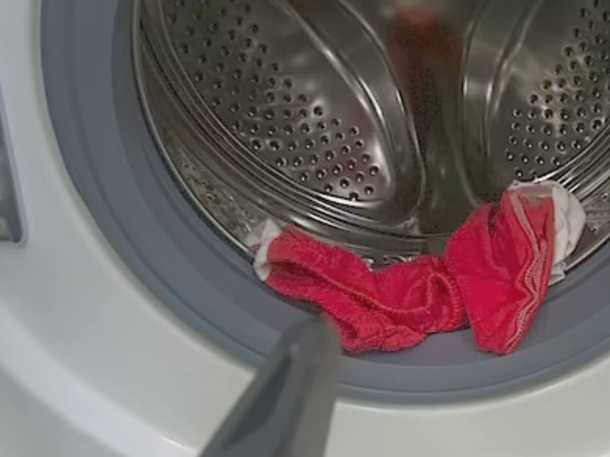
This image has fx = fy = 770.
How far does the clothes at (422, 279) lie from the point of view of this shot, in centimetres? The depth is 46.9 cm.
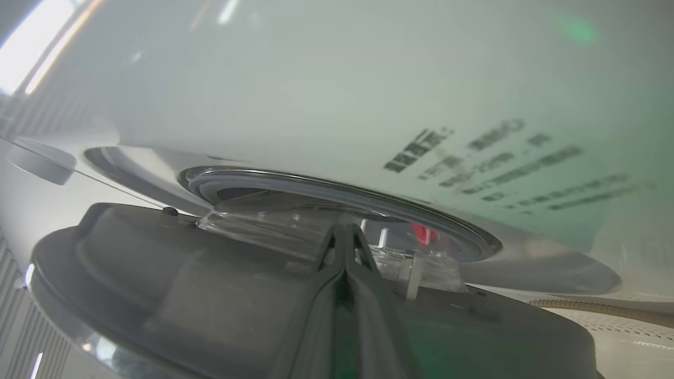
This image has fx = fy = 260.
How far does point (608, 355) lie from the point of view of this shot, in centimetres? The depth is 34.1 cm.
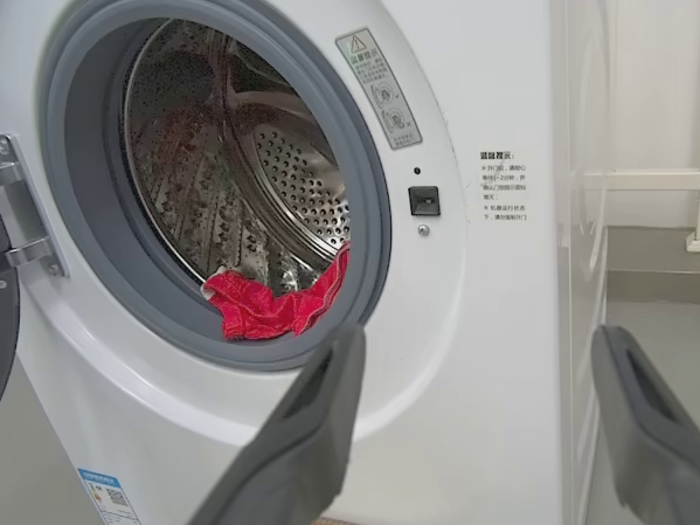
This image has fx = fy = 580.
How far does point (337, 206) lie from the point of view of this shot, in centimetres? The depth is 82.6 cm.
